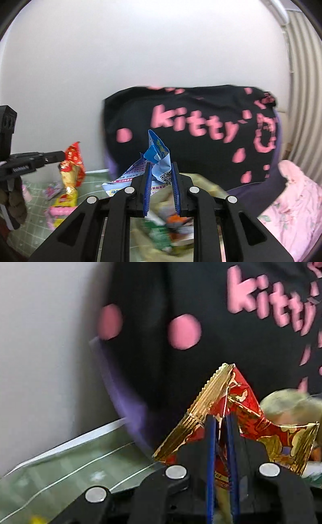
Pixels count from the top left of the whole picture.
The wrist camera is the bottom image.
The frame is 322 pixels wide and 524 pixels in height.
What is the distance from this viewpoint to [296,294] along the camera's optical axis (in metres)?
0.408

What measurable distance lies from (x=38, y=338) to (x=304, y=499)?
0.266 metres

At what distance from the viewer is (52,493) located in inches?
10.93

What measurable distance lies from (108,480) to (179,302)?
22.8 centimetres

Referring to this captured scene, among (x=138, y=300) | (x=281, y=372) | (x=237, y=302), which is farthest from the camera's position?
(x=281, y=372)

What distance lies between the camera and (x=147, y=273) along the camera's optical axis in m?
0.237

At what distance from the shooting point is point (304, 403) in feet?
1.150

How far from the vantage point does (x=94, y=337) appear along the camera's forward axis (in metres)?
0.300

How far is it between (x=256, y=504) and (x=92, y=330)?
0.272 meters

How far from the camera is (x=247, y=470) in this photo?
0.262 feet

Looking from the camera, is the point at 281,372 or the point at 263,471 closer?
the point at 263,471

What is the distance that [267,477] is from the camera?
0.071m

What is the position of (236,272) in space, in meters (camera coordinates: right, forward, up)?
(0.098, 0.306, 0.162)

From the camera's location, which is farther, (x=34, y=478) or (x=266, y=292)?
(x=266, y=292)

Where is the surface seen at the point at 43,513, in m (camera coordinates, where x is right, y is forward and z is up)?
(-0.154, 0.270, -0.151)

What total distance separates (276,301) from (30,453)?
43.3 centimetres

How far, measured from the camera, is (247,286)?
1.045 feet
